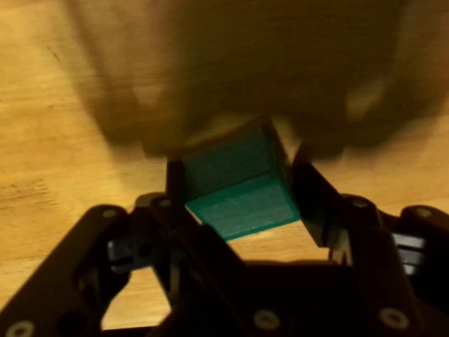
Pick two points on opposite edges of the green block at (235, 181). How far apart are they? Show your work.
Actual size ≈ 4.2 cm
Edges: (224, 142), (251, 234)
Size in pixels = √((251 − 224)² + (234 − 142)²) = 96 px
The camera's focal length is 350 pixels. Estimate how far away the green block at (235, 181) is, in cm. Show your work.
Distance from the camera = focal length × actual size / size in pixels = 350 × 4.2 / 96 = 15.3 cm
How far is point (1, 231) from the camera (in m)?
0.198
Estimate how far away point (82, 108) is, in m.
0.138
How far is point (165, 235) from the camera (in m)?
0.107
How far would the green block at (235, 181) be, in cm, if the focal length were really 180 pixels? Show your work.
Distance from the camera = focal length × actual size / size in pixels = 180 × 4.2 / 96 = 7.9 cm
